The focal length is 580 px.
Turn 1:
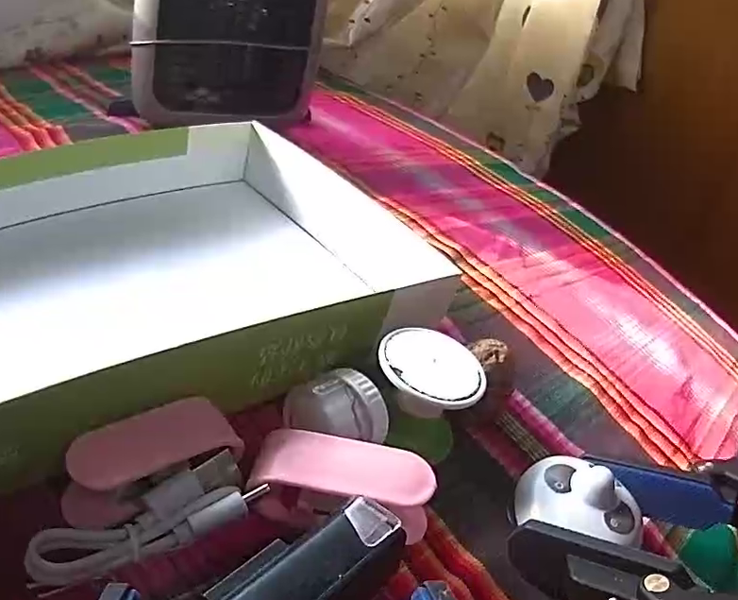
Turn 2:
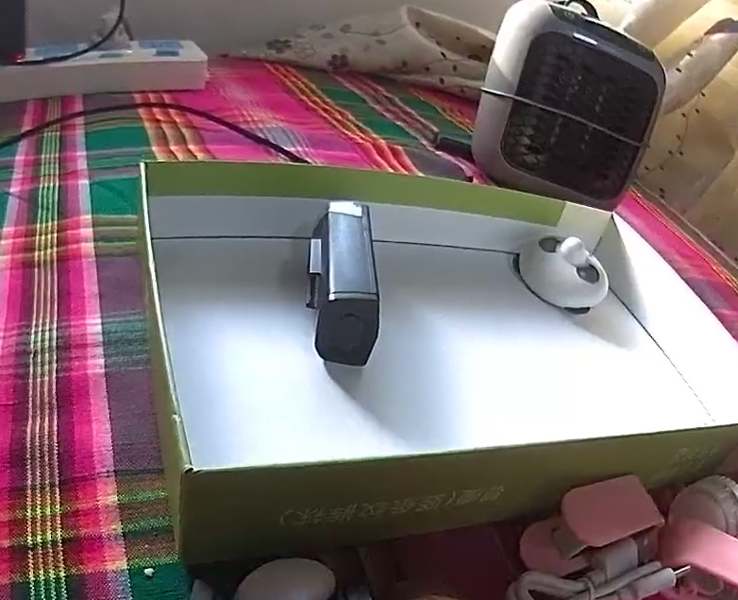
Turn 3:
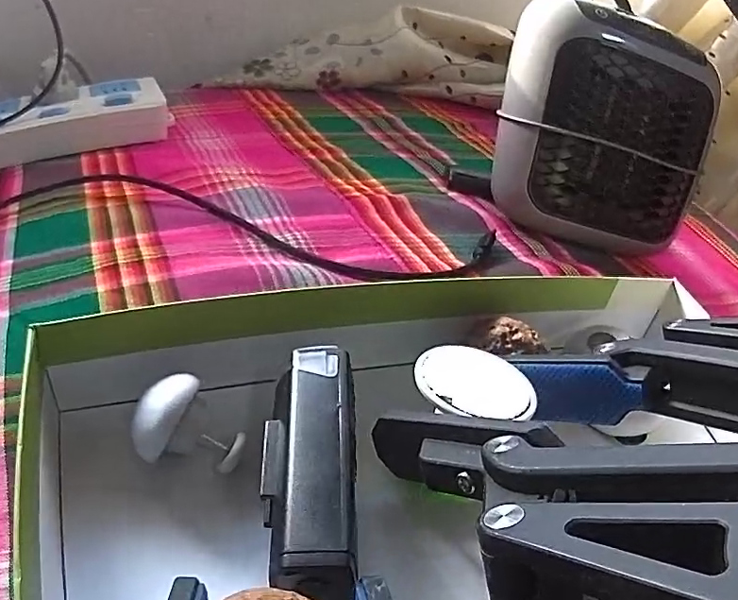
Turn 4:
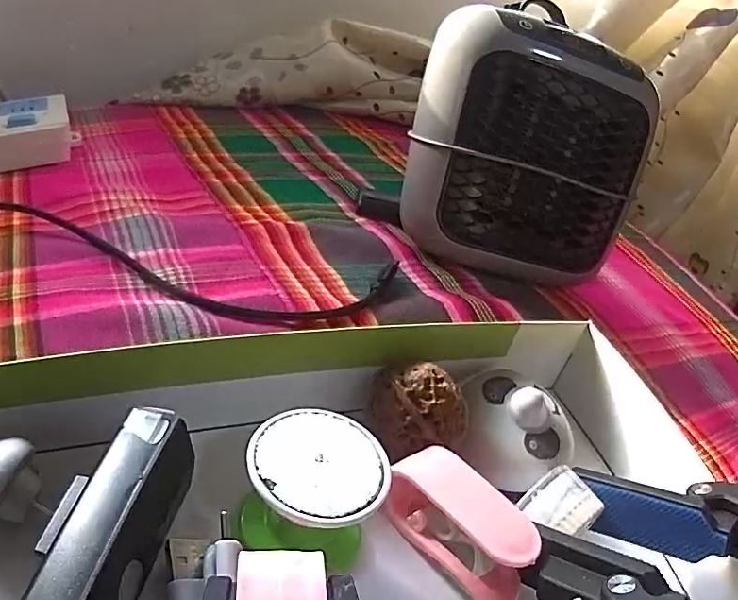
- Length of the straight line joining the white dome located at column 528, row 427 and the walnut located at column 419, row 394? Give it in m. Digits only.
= 0.039
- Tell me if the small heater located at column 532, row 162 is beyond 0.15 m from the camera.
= Yes
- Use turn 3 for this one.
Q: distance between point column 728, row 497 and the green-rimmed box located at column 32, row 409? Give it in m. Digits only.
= 0.146
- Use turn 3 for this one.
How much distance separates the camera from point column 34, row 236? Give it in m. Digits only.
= 0.237
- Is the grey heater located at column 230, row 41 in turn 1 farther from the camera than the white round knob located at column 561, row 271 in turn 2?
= Yes
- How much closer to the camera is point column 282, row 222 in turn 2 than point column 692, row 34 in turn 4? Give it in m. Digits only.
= 0.243
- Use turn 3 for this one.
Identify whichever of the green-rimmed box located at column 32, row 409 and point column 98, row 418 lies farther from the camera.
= point column 98, row 418
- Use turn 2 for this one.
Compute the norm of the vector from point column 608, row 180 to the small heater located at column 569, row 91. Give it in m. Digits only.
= 0.065
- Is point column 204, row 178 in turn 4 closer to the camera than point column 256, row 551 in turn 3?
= No
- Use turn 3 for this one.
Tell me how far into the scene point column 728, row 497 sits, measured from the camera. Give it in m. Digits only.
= 0.080
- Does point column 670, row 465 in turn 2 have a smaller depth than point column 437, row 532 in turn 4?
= No
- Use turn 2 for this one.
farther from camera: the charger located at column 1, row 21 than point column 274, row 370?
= Yes
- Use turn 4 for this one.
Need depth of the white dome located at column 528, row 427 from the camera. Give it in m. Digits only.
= 0.176
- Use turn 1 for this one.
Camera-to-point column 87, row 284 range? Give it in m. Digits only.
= 0.204
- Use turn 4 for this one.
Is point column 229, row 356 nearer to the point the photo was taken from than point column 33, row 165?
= Yes
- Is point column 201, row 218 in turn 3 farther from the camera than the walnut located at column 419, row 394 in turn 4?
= Yes
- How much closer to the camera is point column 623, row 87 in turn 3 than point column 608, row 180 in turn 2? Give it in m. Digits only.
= 0.110
